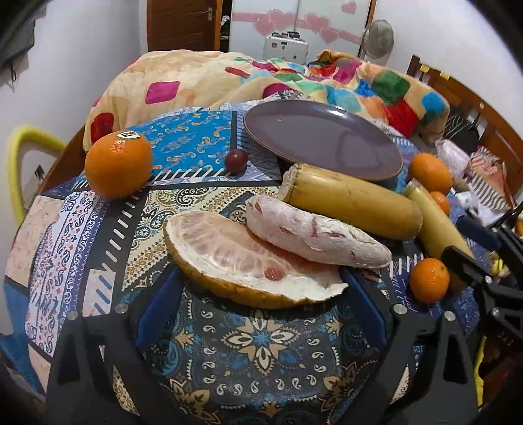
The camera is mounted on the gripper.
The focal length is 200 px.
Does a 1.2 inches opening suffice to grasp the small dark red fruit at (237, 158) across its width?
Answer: Yes.
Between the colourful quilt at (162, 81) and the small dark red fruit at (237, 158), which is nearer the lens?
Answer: The small dark red fruit.
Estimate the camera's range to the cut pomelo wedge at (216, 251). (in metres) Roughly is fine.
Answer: Around 0.10 metres.
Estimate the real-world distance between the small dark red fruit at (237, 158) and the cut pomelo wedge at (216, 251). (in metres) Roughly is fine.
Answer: Around 0.09 metres.
